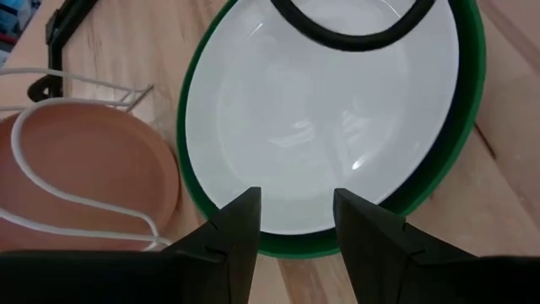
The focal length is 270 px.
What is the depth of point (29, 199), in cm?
25.7
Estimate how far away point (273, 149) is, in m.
0.261
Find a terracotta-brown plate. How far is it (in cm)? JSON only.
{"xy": [84, 169], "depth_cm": 28.7}
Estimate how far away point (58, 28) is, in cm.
60.9
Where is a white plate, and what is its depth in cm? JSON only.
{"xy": [329, 118], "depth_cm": 23.7}
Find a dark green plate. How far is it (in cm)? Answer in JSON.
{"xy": [445, 152], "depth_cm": 16.5}
